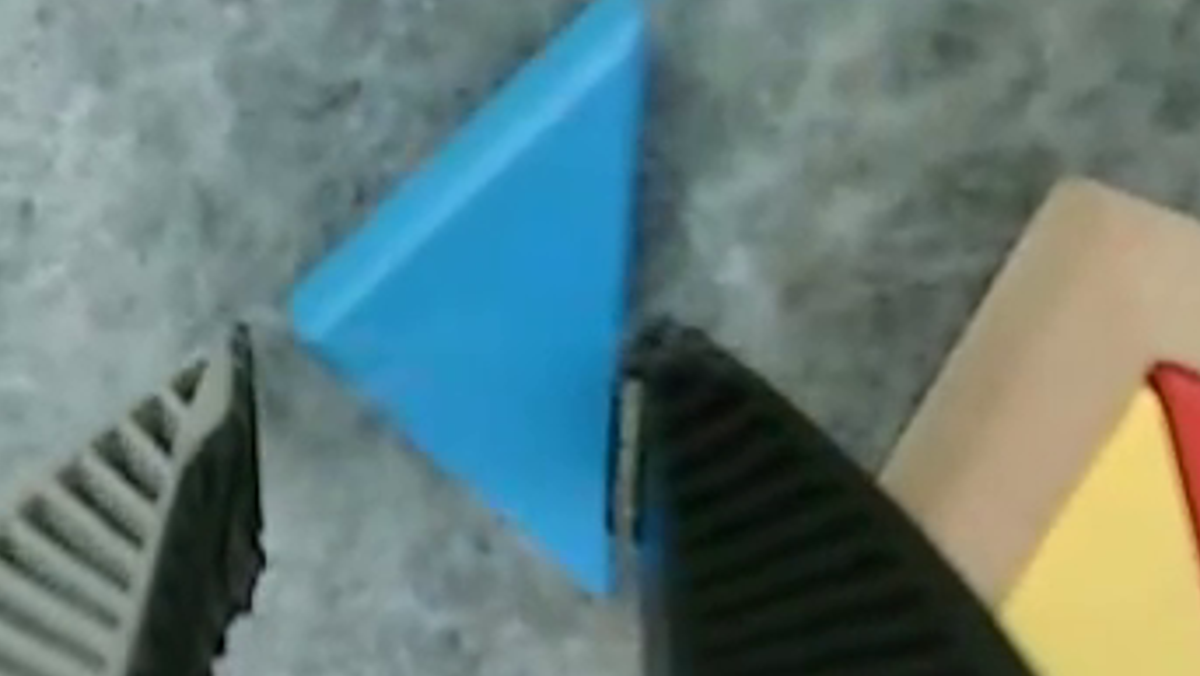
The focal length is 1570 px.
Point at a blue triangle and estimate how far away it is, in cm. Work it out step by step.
Position in the image: (505, 271)
Edge pixels: (311, 269), (629, 291)
Apparent span = √((629 - 311)² + (291 - 269)²) = 319 px
Real span ≈ 2.4 cm
Distance from the camera = focal length × real span / apparent span = 1570 × 2.4 / 319 = 11.8 cm
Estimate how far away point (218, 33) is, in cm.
11.4
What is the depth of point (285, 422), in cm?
12.6
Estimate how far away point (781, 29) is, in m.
0.113
